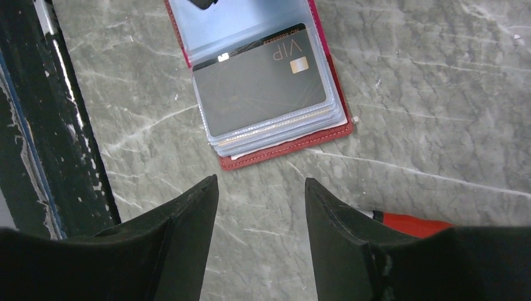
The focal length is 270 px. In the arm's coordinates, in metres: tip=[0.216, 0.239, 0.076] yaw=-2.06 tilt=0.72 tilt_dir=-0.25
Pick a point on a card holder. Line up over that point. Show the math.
Card holder: pixel (285, 145)
Where the gripper would land: (280, 158)
Gap right in the image ≈ 0.005 m
Gap up in the image ≈ 0.012 m
Image right, in the arm's axes = (cos(yaw), sin(yaw)) = (cos(-2.06), sin(-2.06)) = (-0.470, -0.883)
Image up, in the arm's axes = (-sin(yaw), cos(yaw)) = (0.883, -0.470)
Move = gap right × image right + gap up × image up = 0.005 × (-0.470, -0.883) + 0.012 × (0.883, -0.470) = (0.008, -0.010) m
Target = tip + move = (0.216, 0.239) + (0.008, -0.010) = (0.224, 0.229) m
Length of the move = √(0.008² + (-0.010)²) = 0.013 m
Lined up to begin with (within 0.02 m)? 0.013 < 0.02, so yes
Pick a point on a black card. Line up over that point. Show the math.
Black card: pixel (260, 84)
Where the gripper would land: (280, 158)
Gap right in the image ≈ -0.011 m
Gap up in the image ≈ 0.055 m
Image right, in the arm's axes = (cos(yaw), sin(yaw)) = (cos(-2.06), sin(-2.06)) = (-0.470, -0.883)
Image up, in the arm's axes = (-sin(yaw), cos(yaw)) = (0.883, -0.470)
Move = gap right × image right + gap up × image up = -0.011 × (-0.470, -0.883) + 0.055 × (0.883, -0.470) = (0.054, -0.016) m
Target = tip + move = (0.216, 0.239) + (0.054, -0.016) = (0.270, 0.223) m
Length of the move = √(0.054² + (-0.016)²) = 0.056 m
Lined up to begin with (within 0.02 m)? 0.056 ≥ 0.02, so no
